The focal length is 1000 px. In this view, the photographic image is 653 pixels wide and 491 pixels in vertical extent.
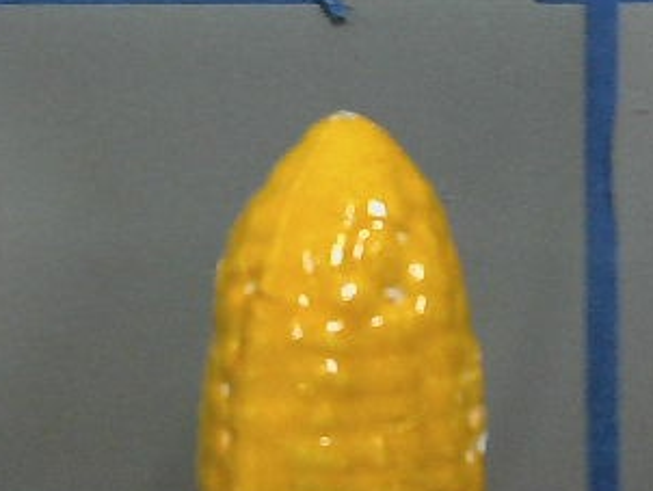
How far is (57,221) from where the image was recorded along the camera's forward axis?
12.47 inches

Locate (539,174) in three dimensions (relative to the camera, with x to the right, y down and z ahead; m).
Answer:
(0.065, -0.022, 0.312)

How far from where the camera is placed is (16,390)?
1.058 ft

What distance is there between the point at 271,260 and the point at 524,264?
0.619 ft

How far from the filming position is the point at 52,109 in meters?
0.313

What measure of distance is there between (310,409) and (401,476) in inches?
0.57

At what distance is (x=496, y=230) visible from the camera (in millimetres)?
314

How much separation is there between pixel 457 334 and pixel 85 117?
0.203 metres

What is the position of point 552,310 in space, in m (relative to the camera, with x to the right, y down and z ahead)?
(0.069, 0.019, 0.316)

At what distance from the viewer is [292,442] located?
0.134 metres

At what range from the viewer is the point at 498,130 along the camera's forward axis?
31.1cm

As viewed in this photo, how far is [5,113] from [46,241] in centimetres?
4.3

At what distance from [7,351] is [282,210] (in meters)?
0.207

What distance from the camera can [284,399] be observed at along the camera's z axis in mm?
135

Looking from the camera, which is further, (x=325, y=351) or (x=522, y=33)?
(x=522, y=33)

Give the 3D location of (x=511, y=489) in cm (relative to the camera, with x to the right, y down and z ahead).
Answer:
(5.6, 7.4, 32.1)

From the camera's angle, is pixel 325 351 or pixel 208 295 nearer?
pixel 325 351

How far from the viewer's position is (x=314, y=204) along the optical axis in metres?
0.140

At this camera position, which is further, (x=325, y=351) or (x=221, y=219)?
(x=221, y=219)

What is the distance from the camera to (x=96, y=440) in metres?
0.323
